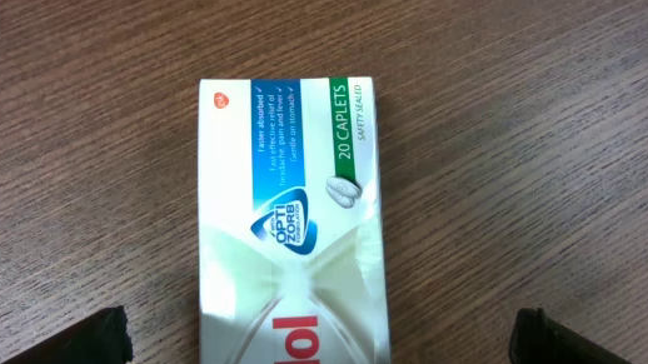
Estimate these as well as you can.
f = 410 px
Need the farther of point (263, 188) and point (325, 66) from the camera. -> Point (325, 66)
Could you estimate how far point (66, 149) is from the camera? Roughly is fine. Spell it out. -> Thirteen centimetres
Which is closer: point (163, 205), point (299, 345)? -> Point (299, 345)
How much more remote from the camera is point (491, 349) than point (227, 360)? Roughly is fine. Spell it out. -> Three centimetres
